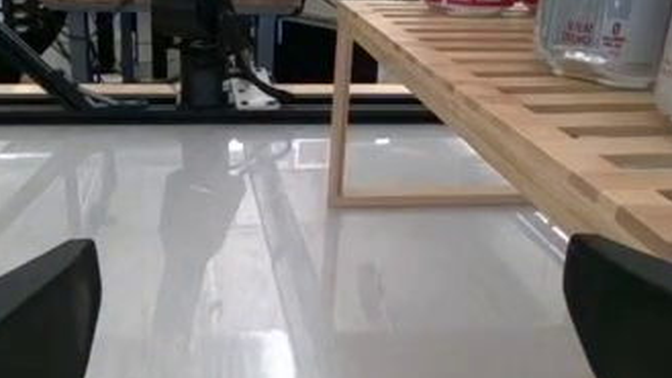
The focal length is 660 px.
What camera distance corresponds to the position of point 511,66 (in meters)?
0.326

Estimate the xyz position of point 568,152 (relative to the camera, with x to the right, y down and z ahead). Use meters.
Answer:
(0.070, -0.011, 0.210)

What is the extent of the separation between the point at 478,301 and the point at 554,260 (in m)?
0.093

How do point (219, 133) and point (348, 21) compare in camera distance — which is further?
point (219, 133)

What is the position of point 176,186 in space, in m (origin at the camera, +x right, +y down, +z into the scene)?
(-0.147, -0.002, 0.597)

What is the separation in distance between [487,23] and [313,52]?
2.074 m

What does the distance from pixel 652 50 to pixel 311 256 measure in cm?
28.2

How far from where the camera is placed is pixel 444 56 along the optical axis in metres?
0.341

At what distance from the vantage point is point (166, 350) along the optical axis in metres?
0.379

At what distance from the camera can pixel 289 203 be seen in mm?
584

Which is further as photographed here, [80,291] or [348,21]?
[348,21]

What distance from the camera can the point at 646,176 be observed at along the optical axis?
19.4 cm

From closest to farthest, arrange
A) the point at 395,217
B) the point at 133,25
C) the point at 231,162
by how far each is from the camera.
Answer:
the point at 395,217, the point at 231,162, the point at 133,25

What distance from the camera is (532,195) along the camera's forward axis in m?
0.220

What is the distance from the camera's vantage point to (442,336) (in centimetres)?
41.6

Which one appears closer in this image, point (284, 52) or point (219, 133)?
point (219, 133)

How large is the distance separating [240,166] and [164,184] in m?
0.085

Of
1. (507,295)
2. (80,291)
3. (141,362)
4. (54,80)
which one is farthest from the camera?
(54,80)

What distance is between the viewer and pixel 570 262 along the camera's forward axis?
112mm

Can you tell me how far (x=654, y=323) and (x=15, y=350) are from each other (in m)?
0.081

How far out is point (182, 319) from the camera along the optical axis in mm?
408

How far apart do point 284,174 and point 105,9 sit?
67.16 inches

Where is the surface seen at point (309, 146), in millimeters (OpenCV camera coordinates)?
(-31, -47, 724)
